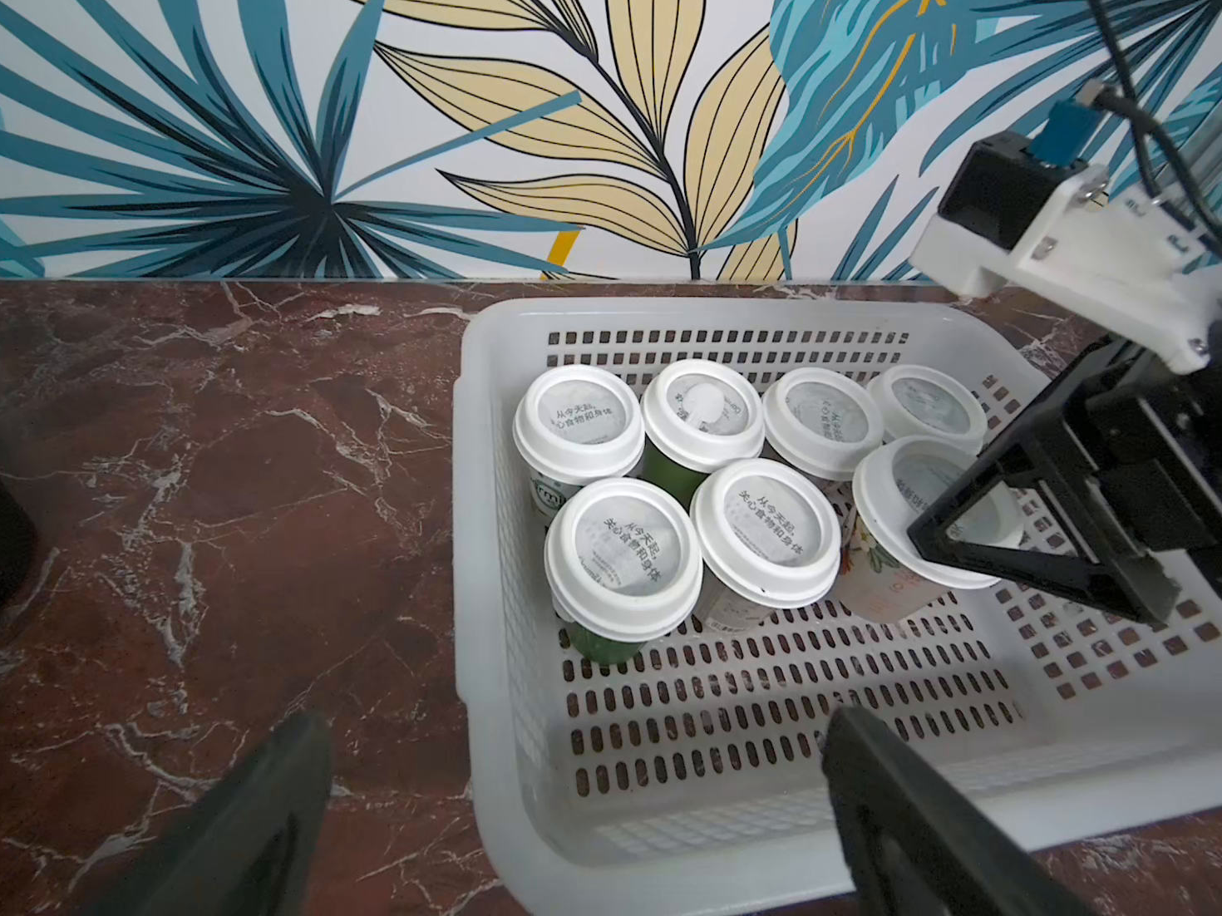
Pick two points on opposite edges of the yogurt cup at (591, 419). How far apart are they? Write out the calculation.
Actual span ≈ 7.1 cm
Opposite edges: (525, 462), (632, 393)
Span in pixels = √((632 - 525)² + (462 - 393)²) = 127 px
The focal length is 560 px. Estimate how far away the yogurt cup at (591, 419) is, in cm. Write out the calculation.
Distance from the camera = focal length × actual span / span in pixels = 560 × 7.1 / 127 = 31.3 cm
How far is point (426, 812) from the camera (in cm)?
24.9
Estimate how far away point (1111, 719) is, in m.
0.282
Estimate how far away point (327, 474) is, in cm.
35.7
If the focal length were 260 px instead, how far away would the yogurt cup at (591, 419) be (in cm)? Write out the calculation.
Distance from the camera = focal length × actual span / span in pixels = 260 × 7.1 / 127 = 14.5 cm
